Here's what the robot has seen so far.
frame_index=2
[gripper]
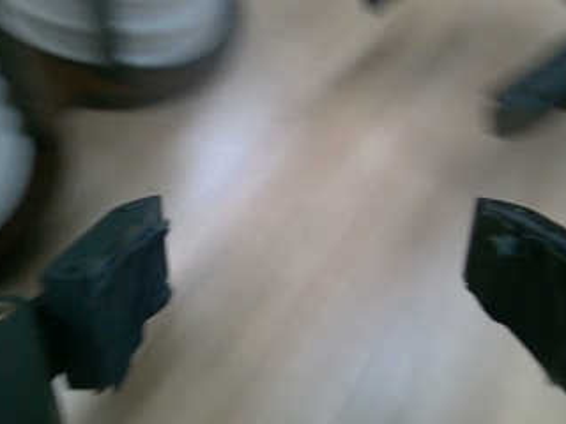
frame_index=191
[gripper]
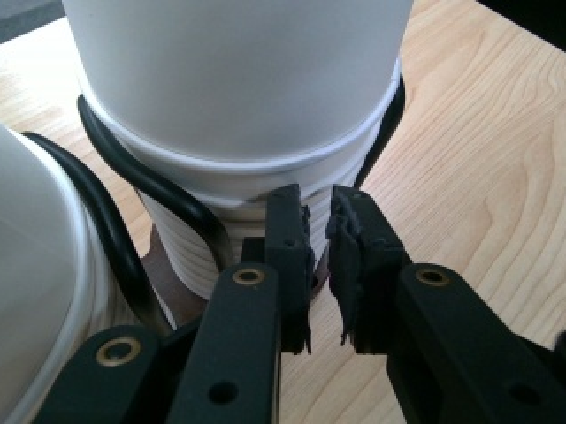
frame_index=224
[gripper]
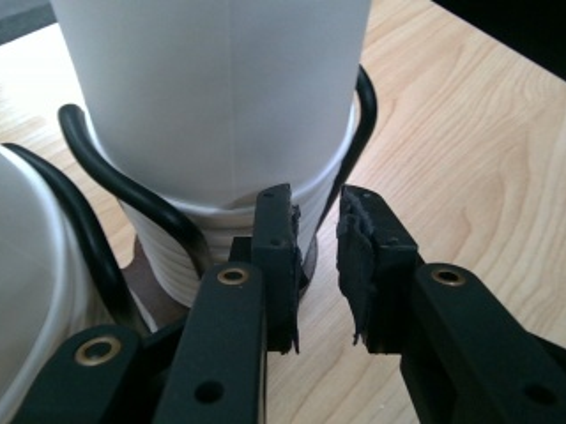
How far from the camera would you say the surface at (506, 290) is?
That's 9.6 inches.
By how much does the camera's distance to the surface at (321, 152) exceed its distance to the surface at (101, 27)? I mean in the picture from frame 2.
1.7 inches farther.
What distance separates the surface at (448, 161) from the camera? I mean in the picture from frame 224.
I'd say 11.5 inches.
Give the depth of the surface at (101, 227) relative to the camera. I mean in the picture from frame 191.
Roughly 3.6 inches.
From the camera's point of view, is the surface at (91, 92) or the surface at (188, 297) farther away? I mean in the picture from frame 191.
The surface at (188, 297), by depth.
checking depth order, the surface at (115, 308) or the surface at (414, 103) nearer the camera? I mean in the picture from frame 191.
The surface at (115, 308), by the look of it.
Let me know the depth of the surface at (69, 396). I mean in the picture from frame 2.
It's roughly 4.2 inches from the lens.
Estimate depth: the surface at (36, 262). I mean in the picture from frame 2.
Its depth is about 4.5 inches.
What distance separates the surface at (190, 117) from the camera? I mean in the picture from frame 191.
2.9 inches, roughly.
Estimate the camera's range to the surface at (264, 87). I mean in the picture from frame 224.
3.3 inches or so.
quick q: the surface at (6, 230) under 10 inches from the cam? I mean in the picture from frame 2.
yes
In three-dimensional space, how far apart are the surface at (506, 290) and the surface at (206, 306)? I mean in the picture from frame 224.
Around 9.4 inches.
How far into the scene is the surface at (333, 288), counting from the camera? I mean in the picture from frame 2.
Roughly 5.9 inches.
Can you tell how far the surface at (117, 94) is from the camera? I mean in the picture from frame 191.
3.0 inches or so.
